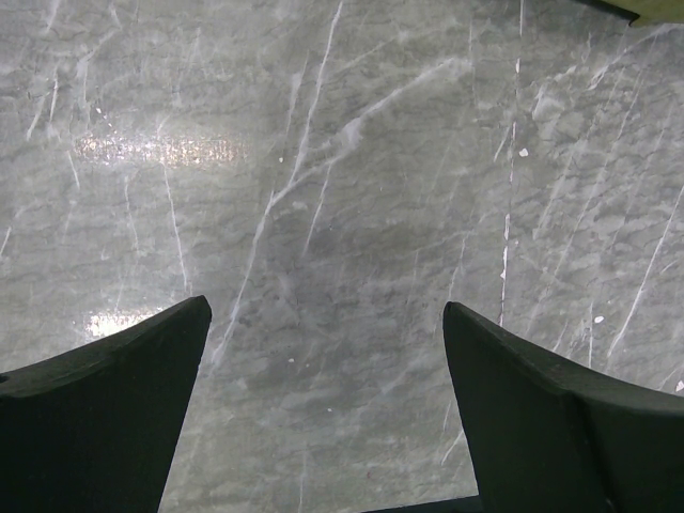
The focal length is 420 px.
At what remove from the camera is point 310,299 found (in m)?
0.266

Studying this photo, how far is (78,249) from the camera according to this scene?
23.4cm

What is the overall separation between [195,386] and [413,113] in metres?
0.219

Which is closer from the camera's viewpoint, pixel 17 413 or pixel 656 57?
pixel 17 413

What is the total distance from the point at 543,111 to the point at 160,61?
9.61 inches

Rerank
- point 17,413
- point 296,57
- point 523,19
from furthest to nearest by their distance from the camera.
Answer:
point 523,19
point 296,57
point 17,413

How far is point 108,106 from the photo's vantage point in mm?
227

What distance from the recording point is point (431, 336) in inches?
11.34

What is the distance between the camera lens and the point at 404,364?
287 millimetres

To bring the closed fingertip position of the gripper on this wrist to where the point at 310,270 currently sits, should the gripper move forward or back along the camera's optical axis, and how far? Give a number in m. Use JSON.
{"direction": "forward", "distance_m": 0.114}

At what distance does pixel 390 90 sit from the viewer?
259 millimetres

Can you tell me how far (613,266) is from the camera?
31.3cm

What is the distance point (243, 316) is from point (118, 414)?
16.8 cm

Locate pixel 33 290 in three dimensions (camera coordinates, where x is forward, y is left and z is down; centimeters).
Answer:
(23.2, 17.2, 1.7)

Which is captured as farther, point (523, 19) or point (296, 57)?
point (523, 19)

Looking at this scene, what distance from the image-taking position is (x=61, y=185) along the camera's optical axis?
0.746 ft

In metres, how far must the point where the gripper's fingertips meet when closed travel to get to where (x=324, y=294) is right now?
0.119

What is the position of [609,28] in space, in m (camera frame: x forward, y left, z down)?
(0.285, -0.186, -0.159)

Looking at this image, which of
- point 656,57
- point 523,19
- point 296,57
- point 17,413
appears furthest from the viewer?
point 656,57

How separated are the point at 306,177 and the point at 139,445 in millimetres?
183

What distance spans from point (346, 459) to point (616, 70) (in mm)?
331

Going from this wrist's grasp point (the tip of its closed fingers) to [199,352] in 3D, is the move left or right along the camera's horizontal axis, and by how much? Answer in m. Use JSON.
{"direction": "left", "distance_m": 0.042}

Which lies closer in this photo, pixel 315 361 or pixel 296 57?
pixel 296 57

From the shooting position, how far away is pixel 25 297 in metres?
0.231

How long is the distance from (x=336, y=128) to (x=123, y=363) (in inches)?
7.78

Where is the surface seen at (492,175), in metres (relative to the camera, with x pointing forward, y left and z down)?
(0.281, -0.102, -0.056)

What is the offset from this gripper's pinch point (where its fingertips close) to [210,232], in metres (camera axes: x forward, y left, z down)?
(0.098, 0.071, -0.034)
